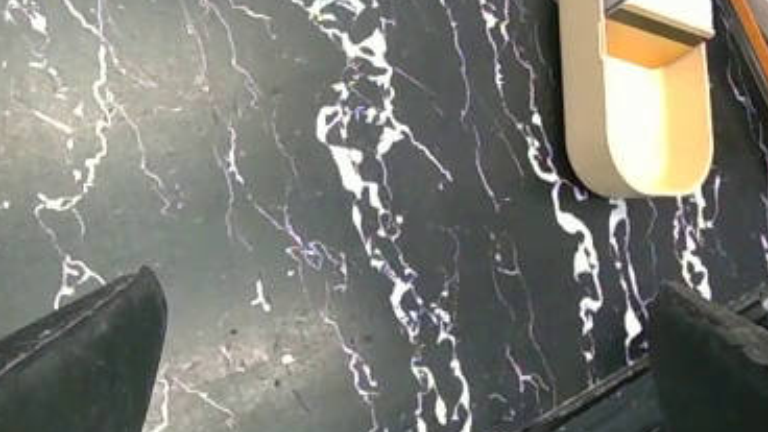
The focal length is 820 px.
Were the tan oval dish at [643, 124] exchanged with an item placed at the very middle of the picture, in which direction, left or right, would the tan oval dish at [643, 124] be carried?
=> Left.
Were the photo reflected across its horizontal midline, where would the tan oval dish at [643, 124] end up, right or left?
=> Right.
